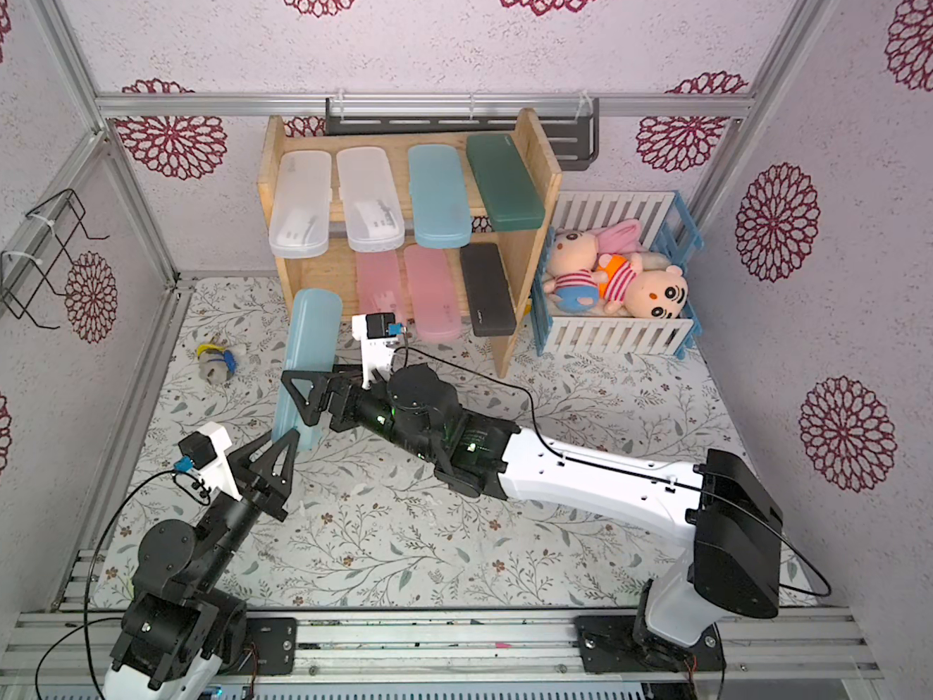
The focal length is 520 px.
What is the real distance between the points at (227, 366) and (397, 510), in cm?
43.0
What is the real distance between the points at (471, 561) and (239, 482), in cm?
42.3
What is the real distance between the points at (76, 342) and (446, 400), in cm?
74.0
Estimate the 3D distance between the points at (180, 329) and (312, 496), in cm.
49.7
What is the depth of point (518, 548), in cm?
84.7
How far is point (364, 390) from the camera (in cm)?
62.9
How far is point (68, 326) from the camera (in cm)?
91.1
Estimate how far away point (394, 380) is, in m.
0.55
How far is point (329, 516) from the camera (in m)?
0.88
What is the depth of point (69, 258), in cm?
84.9
